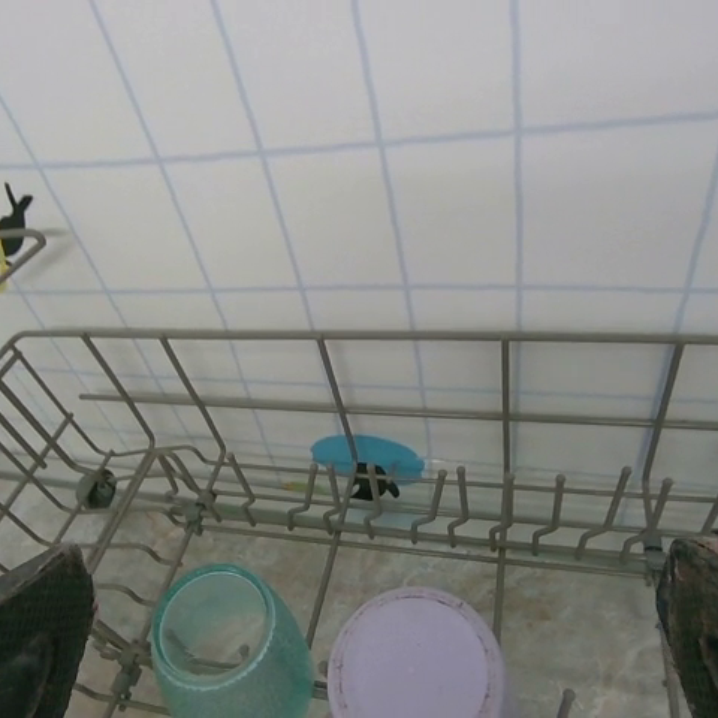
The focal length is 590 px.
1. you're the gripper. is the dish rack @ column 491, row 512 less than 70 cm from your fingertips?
yes
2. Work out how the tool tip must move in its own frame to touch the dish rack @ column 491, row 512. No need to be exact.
right: 9 cm, down: 21 cm, forward: 26 cm
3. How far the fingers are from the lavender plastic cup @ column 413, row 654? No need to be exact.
roughly 13 cm
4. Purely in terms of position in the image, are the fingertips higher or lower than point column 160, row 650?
higher
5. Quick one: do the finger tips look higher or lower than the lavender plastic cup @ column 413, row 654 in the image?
higher
